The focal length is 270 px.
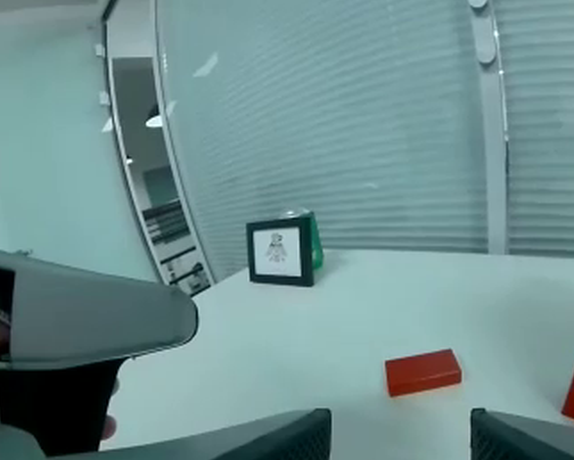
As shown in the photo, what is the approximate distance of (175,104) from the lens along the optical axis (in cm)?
96.9

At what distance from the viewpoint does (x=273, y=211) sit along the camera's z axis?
2.473 ft

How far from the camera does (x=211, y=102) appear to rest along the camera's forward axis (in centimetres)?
81.9

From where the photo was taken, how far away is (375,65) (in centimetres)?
44.8

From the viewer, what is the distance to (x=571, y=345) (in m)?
0.125

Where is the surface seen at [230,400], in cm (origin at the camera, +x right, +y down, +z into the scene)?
(-6.2, 15.2, 23.2)

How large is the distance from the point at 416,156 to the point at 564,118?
9.97 inches

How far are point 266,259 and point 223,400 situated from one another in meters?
0.271

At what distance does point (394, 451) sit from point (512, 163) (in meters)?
0.424

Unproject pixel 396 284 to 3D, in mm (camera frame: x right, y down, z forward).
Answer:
(145, 73, 339)

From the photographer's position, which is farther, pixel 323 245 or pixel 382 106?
pixel 323 245

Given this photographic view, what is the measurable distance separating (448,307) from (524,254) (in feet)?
0.761

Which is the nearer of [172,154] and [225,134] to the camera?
[225,134]

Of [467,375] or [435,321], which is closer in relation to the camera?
[467,375]

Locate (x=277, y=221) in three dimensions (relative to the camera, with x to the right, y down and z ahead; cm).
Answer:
(-1.6, -1.3, 46.3)

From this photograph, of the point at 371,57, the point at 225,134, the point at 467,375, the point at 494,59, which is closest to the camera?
the point at 467,375

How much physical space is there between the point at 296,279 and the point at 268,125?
41.5 cm

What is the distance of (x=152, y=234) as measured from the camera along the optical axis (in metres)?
2.022

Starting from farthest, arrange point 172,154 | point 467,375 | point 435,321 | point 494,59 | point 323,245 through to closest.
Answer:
point 172,154 → point 323,245 → point 494,59 → point 435,321 → point 467,375

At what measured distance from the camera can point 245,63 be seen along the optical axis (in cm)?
68.1

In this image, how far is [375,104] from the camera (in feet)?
1.542

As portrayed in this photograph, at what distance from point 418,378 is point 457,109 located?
0.414m

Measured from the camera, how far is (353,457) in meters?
0.135
